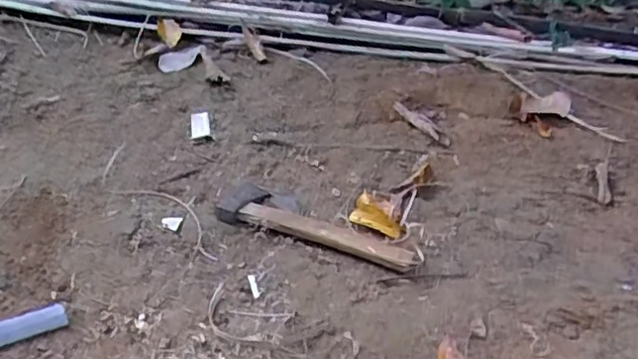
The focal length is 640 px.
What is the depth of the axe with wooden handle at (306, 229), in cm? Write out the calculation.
Opposite edges: (220, 200), (417, 256)
Real size ≈ 27.3 cm
Size in the image = √((417 − 220)² + (256 − 200)²) = 205 px
Depth = focal length × real size / size in the image = 640 × 27.3 / 205 = 85.2 cm
